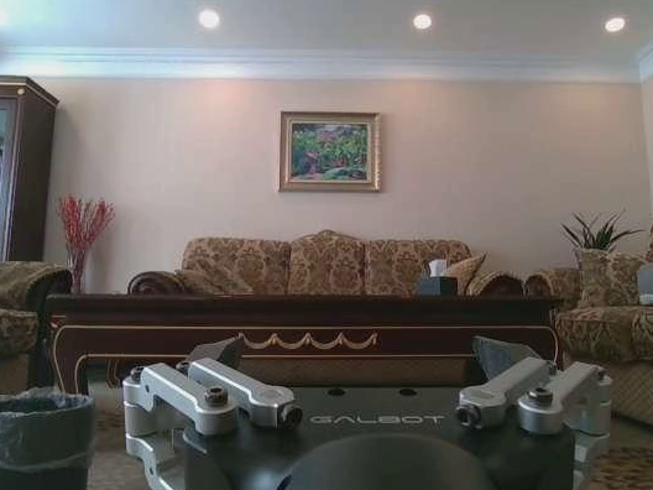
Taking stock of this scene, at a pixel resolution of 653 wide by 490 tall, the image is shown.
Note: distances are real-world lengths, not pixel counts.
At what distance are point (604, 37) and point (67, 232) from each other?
14.130 ft

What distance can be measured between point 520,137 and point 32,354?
11.741ft

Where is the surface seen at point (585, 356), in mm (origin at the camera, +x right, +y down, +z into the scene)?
(1091, 472, 2011)

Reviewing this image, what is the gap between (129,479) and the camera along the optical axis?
4.421 feet

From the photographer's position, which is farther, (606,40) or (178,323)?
(606,40)

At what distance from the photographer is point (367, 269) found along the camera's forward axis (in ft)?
11.174

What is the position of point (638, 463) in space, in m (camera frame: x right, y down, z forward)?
(0.948, 0.664, 1.448)

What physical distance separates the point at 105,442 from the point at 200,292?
1.234 m

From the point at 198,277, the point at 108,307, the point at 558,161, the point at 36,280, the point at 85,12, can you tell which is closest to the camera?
the point at 108,307

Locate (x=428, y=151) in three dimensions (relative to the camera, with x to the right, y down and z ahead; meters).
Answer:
(0.812, -0.745, 3.822)

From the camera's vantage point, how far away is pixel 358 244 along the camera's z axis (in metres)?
3.488

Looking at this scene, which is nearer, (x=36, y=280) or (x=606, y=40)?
(x=36, y=280)

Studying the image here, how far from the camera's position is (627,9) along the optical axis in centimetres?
329.0

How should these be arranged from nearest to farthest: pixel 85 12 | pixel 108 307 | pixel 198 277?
1. pixel 108 307
2. pixel 198 277
3. pixel 85 12

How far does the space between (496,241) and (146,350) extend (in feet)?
9.452

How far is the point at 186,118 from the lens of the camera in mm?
3851

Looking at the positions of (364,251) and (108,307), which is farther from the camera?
(364,251)

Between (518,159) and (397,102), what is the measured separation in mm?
1072

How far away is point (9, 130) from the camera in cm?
339.7

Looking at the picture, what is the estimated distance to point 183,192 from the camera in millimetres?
3774

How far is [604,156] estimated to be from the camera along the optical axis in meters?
3.821

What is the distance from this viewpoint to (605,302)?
88.88 inches

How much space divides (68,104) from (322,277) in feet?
8.155
